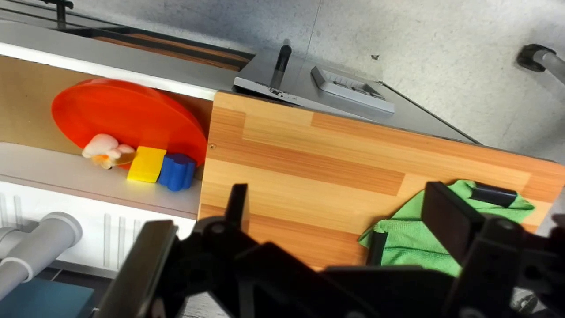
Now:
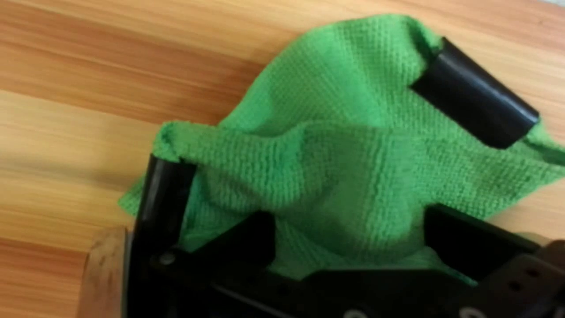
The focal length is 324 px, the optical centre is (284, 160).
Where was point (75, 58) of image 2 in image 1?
[268, 155]
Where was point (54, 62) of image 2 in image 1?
[261, 156]
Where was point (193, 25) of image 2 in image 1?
[307, 145]
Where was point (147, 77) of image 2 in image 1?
[290, 160]
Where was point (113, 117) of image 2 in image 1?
[278, 173]
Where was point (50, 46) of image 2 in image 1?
[260, 151]
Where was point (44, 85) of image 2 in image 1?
[256, 163]
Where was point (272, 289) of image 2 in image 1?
on the gripper
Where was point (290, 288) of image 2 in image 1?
on the gripper
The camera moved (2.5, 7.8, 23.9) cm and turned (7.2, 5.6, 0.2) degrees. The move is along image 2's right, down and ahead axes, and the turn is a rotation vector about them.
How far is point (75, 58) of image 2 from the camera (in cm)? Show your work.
Match in image 1: (268, 155)
Lens distortion: small
Corrected for the turn = (268, 155) rotated by (-7.2, -5.6, -0.2) degrees = (236, 196)
Disparity in x = 236 - 75 = 161 px
Pixels from centre = 236 - 284 = -48 px
Depth = (focal length · move right - pixels from centre · move ahead) / disparity = (324 · 2.5 - (-48) · 23.9) / 161 = (810 - (-1147.2)) / 161 = 1957.2 / 161 = 12.2 cm
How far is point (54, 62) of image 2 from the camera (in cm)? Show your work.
Match in image 1: (261, 156)
Lens distortion: small
Corrected for the turn = (261, 156) rotated by (-7.2, -5.6, -0.2) degrees = (229, 197)
Disparity in x = 229 - 54 = 175 px
Pixels from centre = 229 - 284 = -55 px
Depth = (focal length · move right - pixels from centre · move ahead) / disparity = (324 · 2.5 - (-55) · 23.9) / 175 = (810 - (-1314.5)) / 175 = 2124.5 / 175 = 12.1 cm
